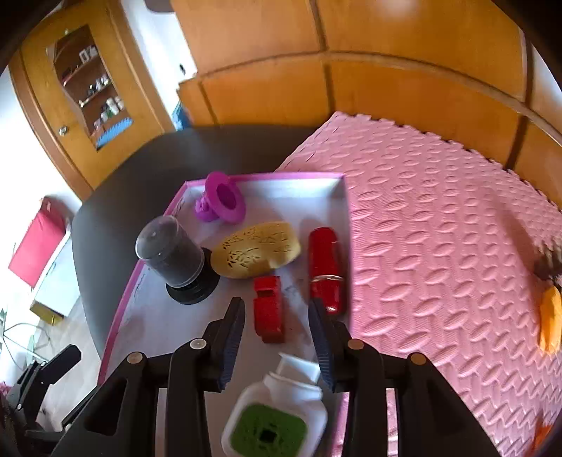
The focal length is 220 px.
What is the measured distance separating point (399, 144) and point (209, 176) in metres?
0.27

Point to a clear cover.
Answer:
(172, 251)

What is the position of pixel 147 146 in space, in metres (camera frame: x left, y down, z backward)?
(0.510, -0.387, -0.679)

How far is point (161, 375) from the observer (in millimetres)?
61

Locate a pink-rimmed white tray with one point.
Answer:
(316, 185)

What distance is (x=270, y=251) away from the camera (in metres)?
0.16

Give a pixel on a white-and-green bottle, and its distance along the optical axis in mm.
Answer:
(278,415), 82 mm

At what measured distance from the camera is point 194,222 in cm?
23.3

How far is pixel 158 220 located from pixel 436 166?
0.33m

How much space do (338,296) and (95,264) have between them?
44.0cm

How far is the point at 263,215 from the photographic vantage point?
0.717ft

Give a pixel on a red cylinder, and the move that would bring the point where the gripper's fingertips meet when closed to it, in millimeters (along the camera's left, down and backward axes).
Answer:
[327, 267], offset (-34, -20, -18)

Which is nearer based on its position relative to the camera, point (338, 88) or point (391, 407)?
point (391, 407)

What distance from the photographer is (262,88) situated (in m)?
0.41

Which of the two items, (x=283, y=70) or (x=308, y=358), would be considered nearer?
(x=308, y=358)

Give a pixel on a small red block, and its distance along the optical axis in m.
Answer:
[269, 309], 0.131 m

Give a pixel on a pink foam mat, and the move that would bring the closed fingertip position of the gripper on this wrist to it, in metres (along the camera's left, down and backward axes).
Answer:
[439,229], offset (-0.163, -0.052, -0.043)

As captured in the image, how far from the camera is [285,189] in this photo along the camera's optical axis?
219mm

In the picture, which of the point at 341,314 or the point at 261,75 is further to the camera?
the point at 261,75

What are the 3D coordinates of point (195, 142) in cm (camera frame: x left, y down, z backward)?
(22.1, -27.6, -51.2)

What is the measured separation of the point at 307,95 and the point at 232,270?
0.40 meters

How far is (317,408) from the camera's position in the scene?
0.09m

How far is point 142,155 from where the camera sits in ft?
2.03
